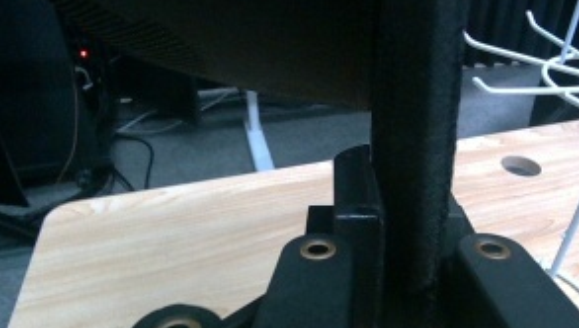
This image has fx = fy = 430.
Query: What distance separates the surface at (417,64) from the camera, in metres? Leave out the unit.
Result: 0.059
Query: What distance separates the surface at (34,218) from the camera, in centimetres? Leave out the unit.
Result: 142.9
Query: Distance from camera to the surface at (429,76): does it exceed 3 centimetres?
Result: yep
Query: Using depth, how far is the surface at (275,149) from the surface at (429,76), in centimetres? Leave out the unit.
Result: 172.6
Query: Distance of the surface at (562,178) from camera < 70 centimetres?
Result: yep
